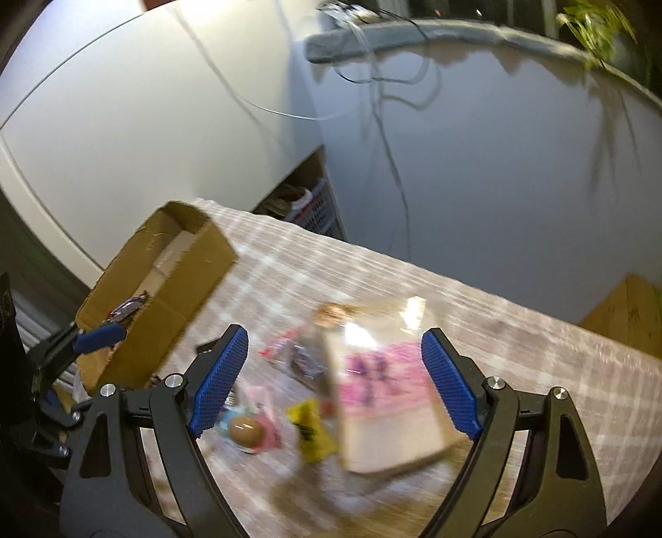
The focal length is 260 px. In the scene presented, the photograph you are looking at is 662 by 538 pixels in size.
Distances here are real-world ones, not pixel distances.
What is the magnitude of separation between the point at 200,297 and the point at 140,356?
0.100 m

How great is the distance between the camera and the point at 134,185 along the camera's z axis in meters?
0.331

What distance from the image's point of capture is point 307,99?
582mm

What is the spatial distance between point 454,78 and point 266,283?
490 mm

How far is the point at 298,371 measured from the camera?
0.585 ft

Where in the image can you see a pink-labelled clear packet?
[384, 385]

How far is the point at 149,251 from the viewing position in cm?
32.9

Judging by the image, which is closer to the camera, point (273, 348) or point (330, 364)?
point (330, 364)

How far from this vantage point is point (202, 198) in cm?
46.4

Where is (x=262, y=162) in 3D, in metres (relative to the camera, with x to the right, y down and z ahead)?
(-0.163, -0.235, 0.557)

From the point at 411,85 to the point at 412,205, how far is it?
0.340 metres

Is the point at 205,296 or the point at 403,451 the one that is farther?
the point at 205,296

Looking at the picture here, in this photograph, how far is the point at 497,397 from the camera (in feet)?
0.200

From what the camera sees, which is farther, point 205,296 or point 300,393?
point 205,296

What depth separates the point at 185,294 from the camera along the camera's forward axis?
0.792 ft

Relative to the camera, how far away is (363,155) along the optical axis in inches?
25.57

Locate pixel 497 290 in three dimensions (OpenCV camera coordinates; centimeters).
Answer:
(54.2, 9.4, 71.0)
